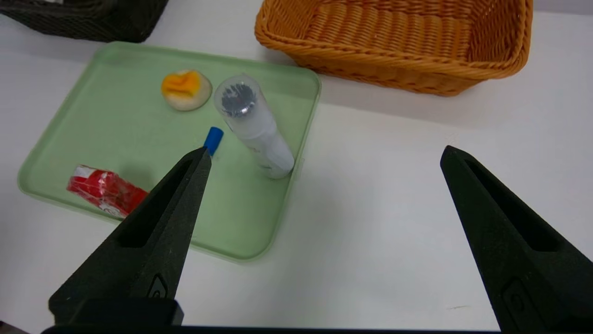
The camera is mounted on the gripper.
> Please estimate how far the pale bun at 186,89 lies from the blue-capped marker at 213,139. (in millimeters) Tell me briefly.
Around 80 millimeters.
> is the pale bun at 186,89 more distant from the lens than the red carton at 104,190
yes
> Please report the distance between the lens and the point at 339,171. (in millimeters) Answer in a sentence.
It's about 367 millimeters away.
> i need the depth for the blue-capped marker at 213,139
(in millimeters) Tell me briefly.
Roughly 391 millimeters from the viewpoint.
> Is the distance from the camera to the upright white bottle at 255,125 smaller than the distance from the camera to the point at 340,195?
yes
